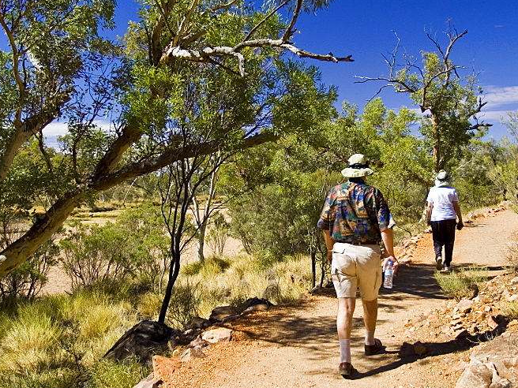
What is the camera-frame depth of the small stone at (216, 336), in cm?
546.1
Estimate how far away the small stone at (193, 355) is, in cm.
485.9
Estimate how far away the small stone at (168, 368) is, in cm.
448.0
